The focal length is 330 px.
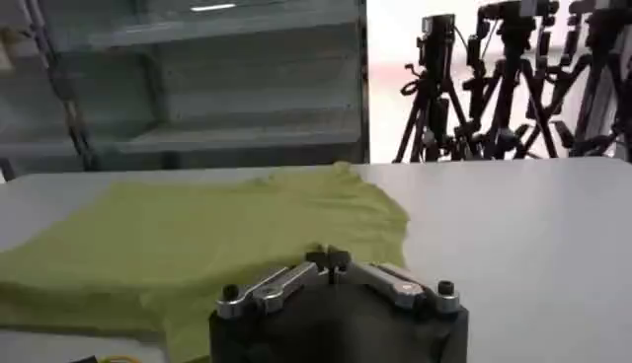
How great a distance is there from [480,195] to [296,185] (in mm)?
280

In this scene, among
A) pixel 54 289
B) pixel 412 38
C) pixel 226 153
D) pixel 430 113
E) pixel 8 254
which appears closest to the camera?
pixel 54 289

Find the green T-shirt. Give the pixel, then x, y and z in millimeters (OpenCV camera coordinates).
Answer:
[198,247], at (-149, 73, 402)

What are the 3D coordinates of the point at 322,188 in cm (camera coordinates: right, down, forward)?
(0.4, 0.2, 52.8)

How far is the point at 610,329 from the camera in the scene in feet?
0.819

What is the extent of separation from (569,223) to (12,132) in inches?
83.53

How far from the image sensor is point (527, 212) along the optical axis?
0.415 metres

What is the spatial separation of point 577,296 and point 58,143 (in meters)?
1.623

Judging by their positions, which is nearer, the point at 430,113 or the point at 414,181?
the point at 414,181

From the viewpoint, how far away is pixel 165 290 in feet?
1.091

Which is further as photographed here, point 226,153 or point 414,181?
point 226,153

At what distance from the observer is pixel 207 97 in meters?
1.459

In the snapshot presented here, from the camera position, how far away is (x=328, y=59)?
1.335 meters

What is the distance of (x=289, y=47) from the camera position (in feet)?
4.383

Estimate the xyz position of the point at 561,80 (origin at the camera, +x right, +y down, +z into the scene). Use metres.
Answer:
(0.888, -0.395, 1.190)

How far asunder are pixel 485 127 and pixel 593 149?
13.64 inches

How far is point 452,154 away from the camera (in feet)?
3.791

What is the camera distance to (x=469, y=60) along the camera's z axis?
107.1 cm
